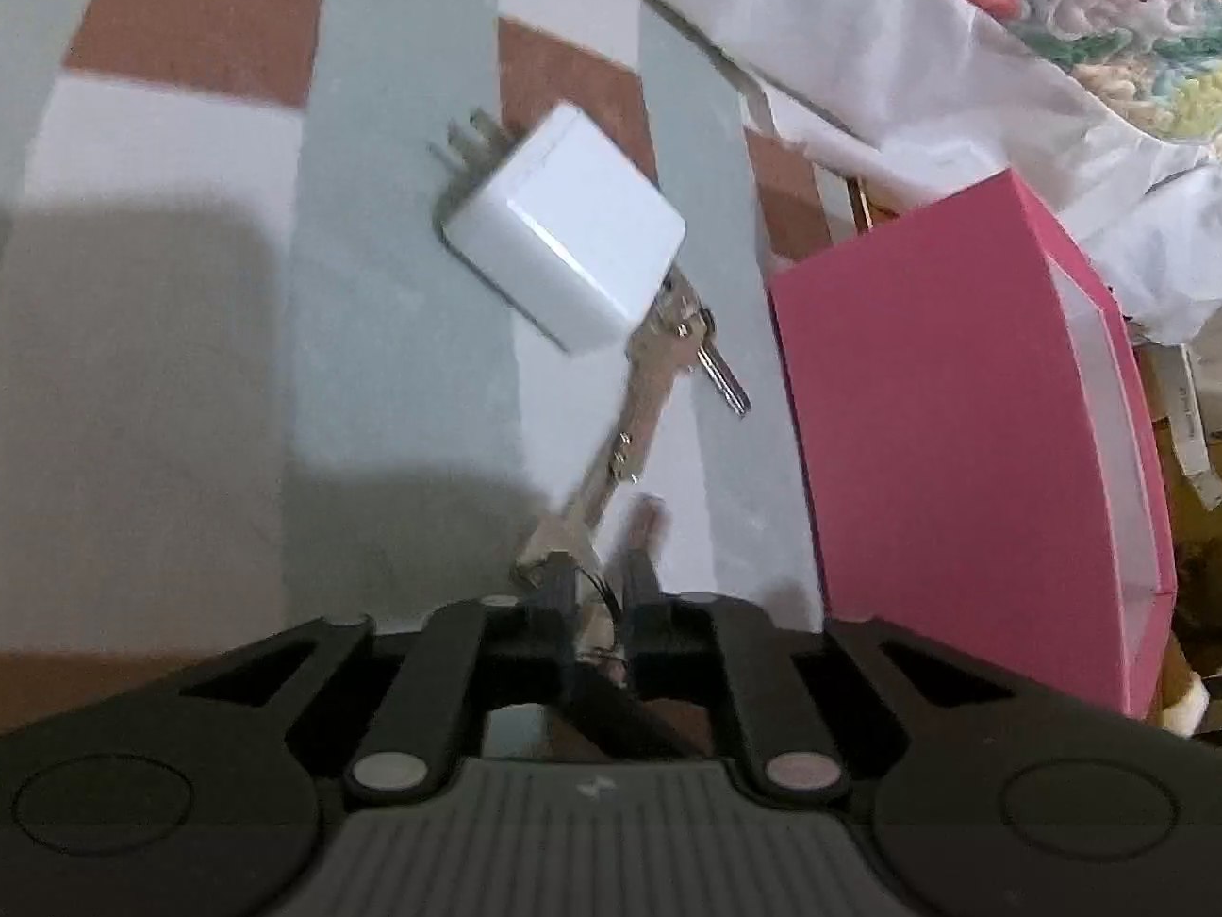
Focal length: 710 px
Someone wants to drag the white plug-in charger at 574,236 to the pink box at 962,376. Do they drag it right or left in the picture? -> right
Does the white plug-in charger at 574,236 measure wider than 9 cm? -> No.
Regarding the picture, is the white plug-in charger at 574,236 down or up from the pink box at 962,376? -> up
